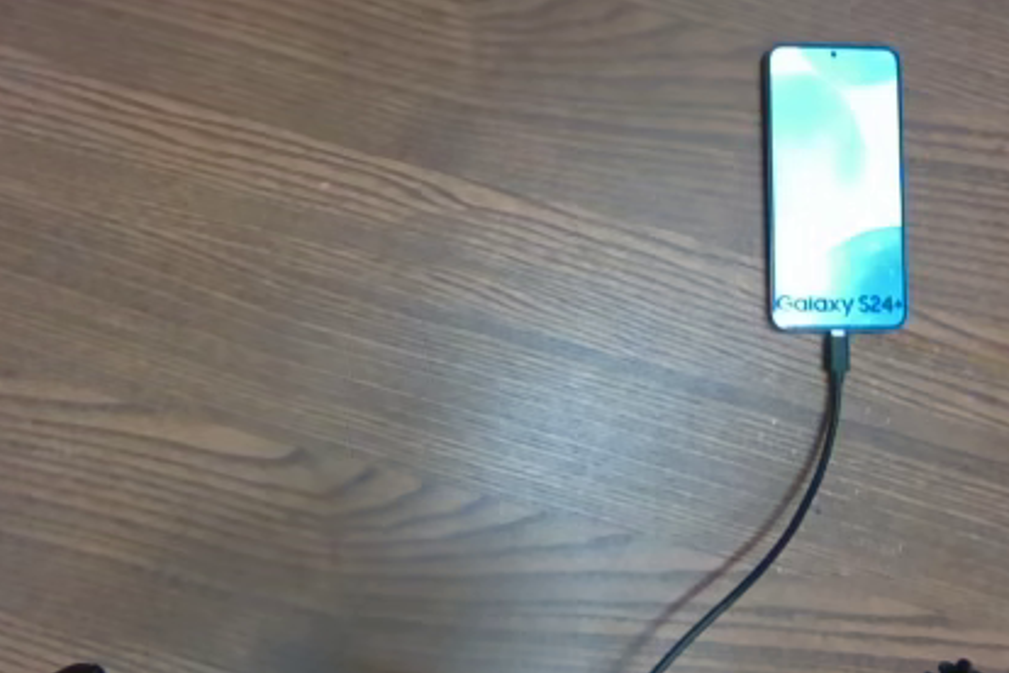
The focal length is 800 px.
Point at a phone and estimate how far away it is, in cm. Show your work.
Pixel: (832, 81)
Edge pixels: (832, 46), (840, 331)
Size in the image = √((840 - 832)² + (331 - 46)²) = 285 px
Actual size ≈ 15.6 cm
Distance = focal length × actual size / size in the image = 800 × 15.6 / 285 = 43.8 cm
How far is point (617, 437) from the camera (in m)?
0.42
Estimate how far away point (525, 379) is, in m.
0.42
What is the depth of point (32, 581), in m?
0.40
